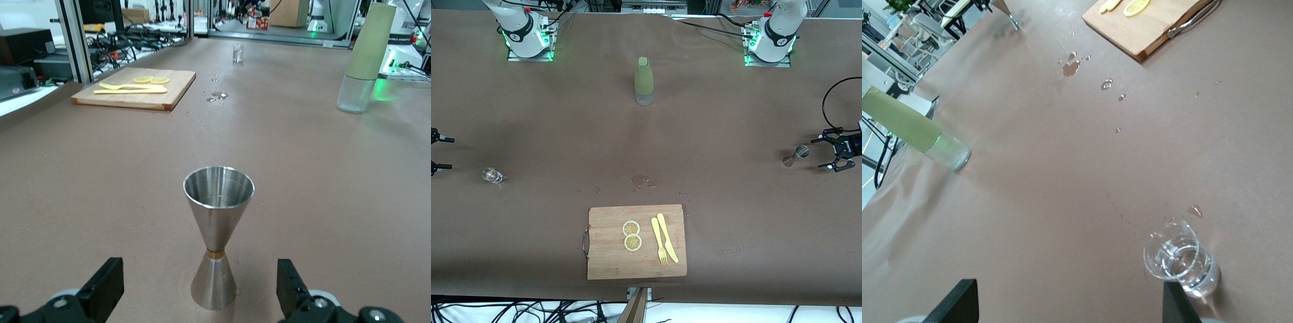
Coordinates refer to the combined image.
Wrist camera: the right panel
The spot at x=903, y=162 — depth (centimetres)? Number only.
107.0
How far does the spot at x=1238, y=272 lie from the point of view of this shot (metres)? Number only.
0.260
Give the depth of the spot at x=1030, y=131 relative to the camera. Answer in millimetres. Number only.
645
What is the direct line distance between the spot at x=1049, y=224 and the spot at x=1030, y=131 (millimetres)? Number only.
254
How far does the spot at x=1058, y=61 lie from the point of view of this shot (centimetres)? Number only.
75.7
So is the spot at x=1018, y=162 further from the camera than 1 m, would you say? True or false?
false
